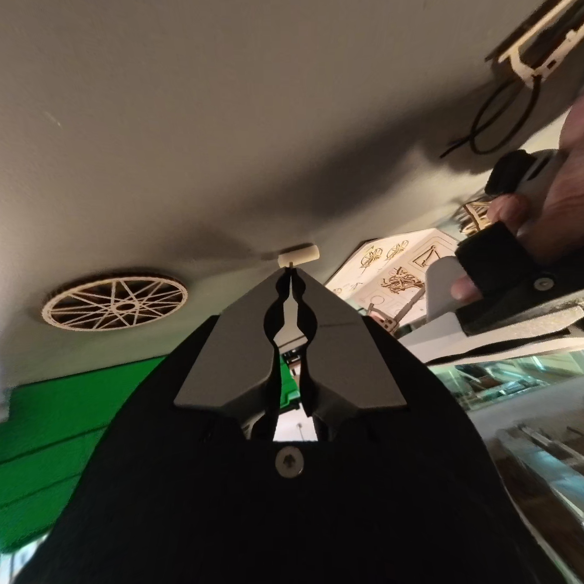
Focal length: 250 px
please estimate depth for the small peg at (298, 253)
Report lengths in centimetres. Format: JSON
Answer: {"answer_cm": 15.9}
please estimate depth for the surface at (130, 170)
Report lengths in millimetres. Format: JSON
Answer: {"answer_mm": 75}
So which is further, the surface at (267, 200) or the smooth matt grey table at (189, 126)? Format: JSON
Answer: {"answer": "surface at (267, 200)"}
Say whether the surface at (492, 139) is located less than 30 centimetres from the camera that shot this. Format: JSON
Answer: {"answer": true}
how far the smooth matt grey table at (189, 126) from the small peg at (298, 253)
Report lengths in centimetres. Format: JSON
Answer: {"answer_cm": 9.8}
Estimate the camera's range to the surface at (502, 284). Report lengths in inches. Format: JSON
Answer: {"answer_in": 4.5}
